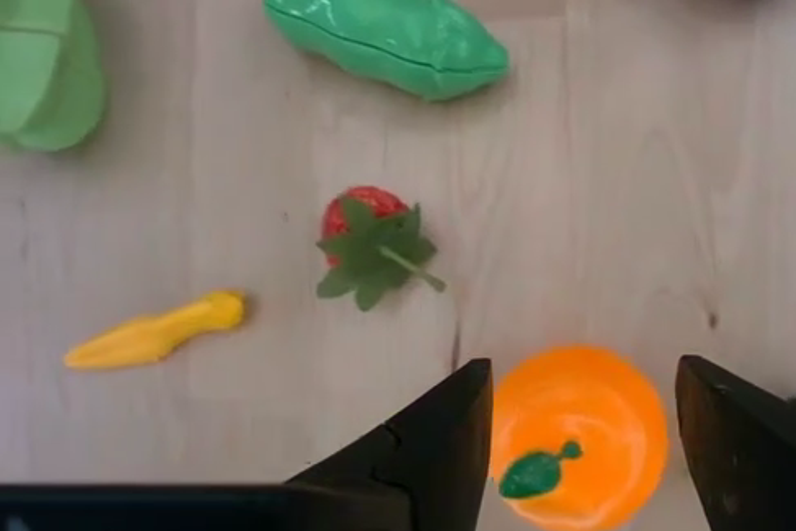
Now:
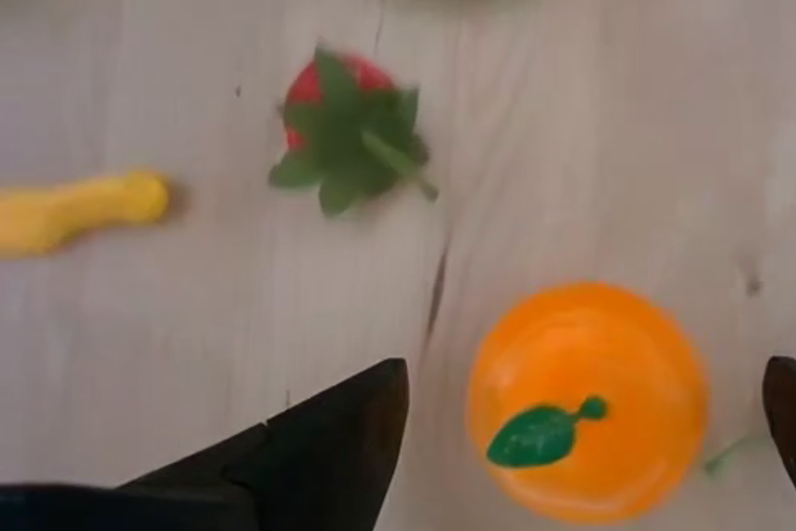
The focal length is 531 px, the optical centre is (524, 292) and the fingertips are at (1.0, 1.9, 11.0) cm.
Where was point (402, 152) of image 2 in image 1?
[413, 256]
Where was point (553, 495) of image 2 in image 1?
[549, 517]
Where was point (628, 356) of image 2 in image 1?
[595, 407]
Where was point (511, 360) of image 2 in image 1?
[511, 416]
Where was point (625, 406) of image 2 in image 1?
[595, 445]
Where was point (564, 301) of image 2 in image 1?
[548, 364]
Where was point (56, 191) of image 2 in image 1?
[162, 317]
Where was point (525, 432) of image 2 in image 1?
[524, 472]
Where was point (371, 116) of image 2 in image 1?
[386, 233]
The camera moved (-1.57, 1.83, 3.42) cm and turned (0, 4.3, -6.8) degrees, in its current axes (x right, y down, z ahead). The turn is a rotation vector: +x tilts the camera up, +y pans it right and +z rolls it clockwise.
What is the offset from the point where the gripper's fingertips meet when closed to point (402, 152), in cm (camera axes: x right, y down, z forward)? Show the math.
Match in image 1: (413, 256)
Lens distortion: small
Without the rotation = (413, 256) rotated by (0, -4.3, 6.8) degrees = (376, 240)
Disparity in y = 240 - 152 = 88 px
Pixels from centre = 240 - 292 = -52 px
Depth = (focal length × move down - pixels from centre × move ahead) / disparity = (531 × 1.83 - (-52) × 3.42) / 88 = (971.73 - (-177.84)) / 88 = 1149.57 / 88 = 13.1 cm
Right of the camera = (x - centre x) × depth / focal length = (402 - 524) × 13.1 / 531 = -3.0 cm
Down from the camera = (y - centre y) × depth / focal length = (152 - 292) × 13.1 / 531 = -3.5 cm
From the fingertips = (right, down, depth) - fingertips = (-3.0, -3.5, 13.1) - (1.0, 1.9, 11.0) = (-4.0, -5.4, 2.1) cm
Between the fingers? no
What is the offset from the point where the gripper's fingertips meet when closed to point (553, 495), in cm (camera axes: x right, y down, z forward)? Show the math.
Match in image 1: (549, 517)
Lens distortion: small
Without the rotation = (549, 517) rotated by (0, -4.3, 6.8) degrees = (482, 516)
Disparity in x = 482 - 553 = -71 px
Pixels from centre = 482 - 524 = -42 px
Depth = (focal length × move right - pixels from centre × move ahead) / disparity = (531 × (-1.57) - (-42) × 3.42) / (-71) = (-833.67 - (-143.64)) / (-71) = -690.03 / (-71) = 9.7 cm
Right of the camera = (x - centre x) × depth / focal length = (553 - 524) × 9.7 / 531 = 0.5 cm
Down from the camera = (y - centre y) × depth / focal length = (495 - 292) × 9.7 / 531 = 3.7 cm
From the fingertips = (right, down, depth) - fingertips = (0.5, 3.7, 9.7) - (1.0, 1.9, 11.0) = (-0.5, 1.8, -1.3) cm
Between the fingers? maybe
